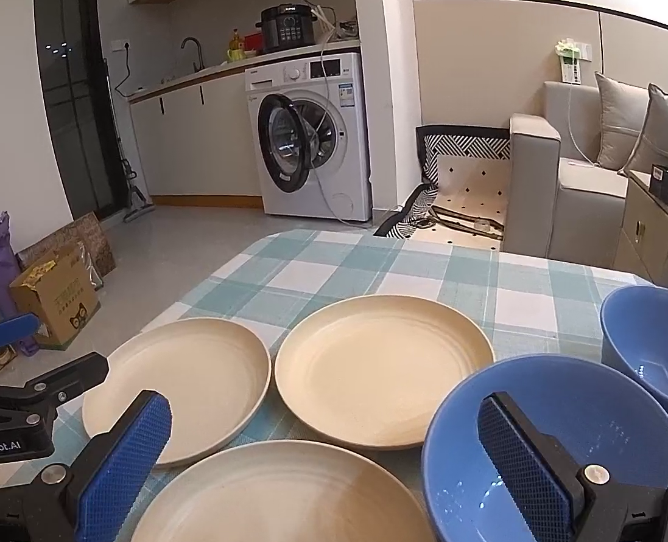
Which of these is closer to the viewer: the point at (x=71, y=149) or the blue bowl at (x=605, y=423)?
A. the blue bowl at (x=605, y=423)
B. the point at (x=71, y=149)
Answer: A
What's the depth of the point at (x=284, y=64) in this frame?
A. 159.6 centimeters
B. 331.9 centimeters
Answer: A
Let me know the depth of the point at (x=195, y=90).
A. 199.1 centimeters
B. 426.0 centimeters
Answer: A
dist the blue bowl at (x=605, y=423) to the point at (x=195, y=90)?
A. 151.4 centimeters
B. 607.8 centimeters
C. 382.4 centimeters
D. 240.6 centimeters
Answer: D
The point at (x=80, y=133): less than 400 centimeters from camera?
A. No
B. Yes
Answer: B
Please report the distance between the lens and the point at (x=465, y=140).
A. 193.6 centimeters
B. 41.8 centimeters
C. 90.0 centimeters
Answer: A
